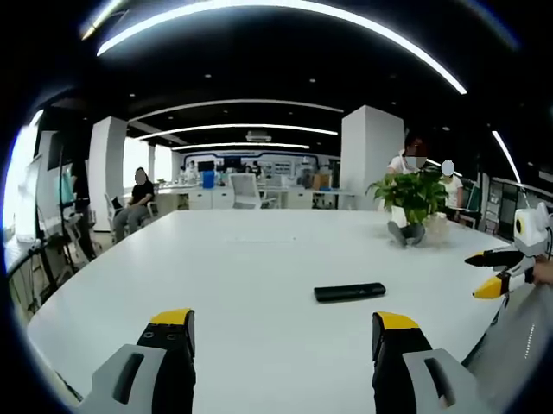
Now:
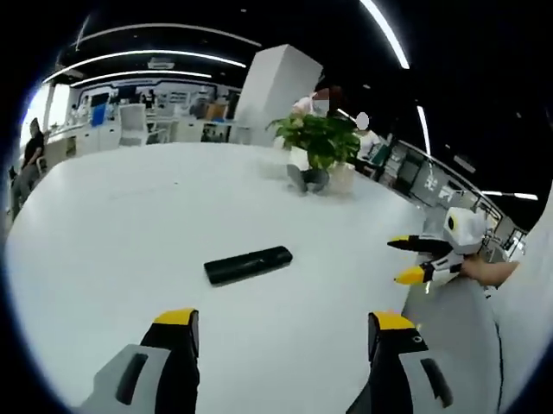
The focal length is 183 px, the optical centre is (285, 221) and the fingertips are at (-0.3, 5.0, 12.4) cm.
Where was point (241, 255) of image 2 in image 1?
[345, 285]
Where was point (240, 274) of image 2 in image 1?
[342, 298]
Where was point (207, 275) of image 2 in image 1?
[315, 296]
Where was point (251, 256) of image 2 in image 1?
[353, 287]
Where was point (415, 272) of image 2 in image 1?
[492, 283]
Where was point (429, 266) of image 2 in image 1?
[504, 274]
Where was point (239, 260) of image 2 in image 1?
[343, 289]
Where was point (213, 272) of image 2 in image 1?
[321, 294]
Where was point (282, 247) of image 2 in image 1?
[378, 283]
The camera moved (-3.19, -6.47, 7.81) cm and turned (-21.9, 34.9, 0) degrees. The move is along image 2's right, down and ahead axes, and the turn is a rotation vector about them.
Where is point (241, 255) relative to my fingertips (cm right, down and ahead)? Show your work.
Same point in image 1: (345, 285)
Lens distortion: too large to triangulate
Depth by eye ≈ 28.6 cm
Right of the camera ≈ -7.0 cm
Down from the camera ≈ 5.5 cm
From the fingertips = (right, down, depth) - fingertips = (-7.0, 5.5, 28.6) - (-0.3, 5.0, 12.4) = (-6.7, 0.5, 16.2) cm
Between the fingers? no
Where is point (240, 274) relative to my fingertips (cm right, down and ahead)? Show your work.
Same point in image 1: (342, 298)
Lens distortion: too large to triangulate
Depth by eye ≈ 26.0 cm
Right of the camera ≈ -6.7 cm
Down from the camera ≈ 8.0 cm
From the fingertips = (right, down, depth) - fingertips = (-6.7, 8.0, 26.0) - (-0.3, 5.0, 12.4) = (-6.4, 3.0, 13.6) cm
Between the fingers? no
